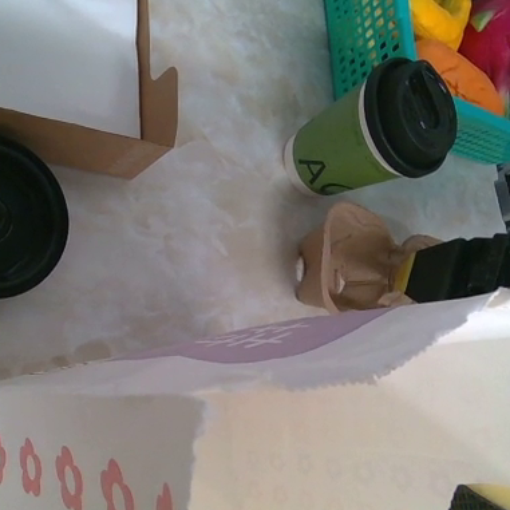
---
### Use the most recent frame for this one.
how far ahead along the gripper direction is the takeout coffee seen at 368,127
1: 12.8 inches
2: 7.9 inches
1

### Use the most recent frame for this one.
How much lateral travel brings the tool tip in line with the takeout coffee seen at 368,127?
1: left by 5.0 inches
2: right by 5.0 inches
2

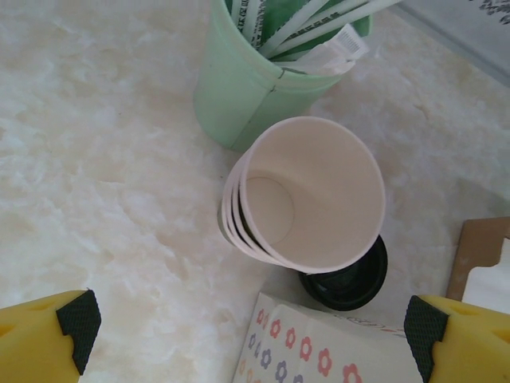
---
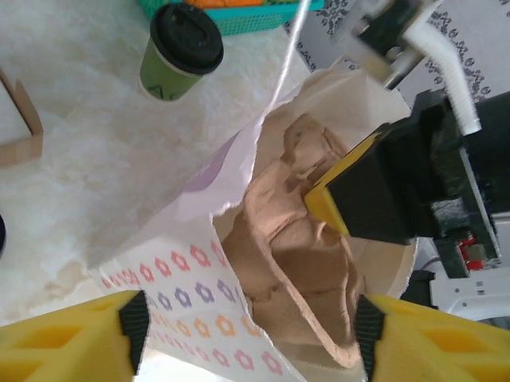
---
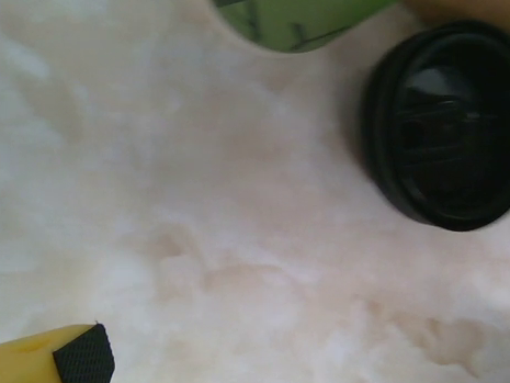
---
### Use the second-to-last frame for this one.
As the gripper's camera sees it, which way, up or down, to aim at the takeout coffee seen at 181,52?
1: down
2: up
2

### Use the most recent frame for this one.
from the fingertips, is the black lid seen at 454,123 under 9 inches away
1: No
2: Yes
2

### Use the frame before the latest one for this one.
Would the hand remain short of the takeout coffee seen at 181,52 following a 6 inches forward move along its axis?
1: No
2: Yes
2

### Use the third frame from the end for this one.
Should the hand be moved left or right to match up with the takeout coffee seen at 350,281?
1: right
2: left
1

